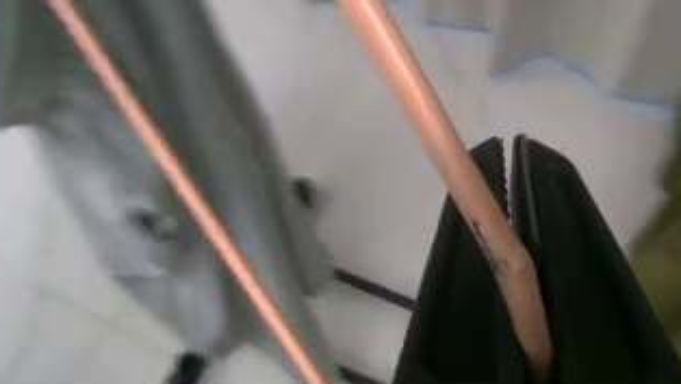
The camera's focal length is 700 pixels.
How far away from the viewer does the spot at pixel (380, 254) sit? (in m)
1.20
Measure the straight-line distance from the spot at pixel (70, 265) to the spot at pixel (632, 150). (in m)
1.00
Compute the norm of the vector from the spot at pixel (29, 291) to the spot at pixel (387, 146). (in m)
0.64
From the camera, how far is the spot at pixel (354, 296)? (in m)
1.16
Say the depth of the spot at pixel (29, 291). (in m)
1.21
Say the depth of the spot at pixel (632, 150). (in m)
1.27
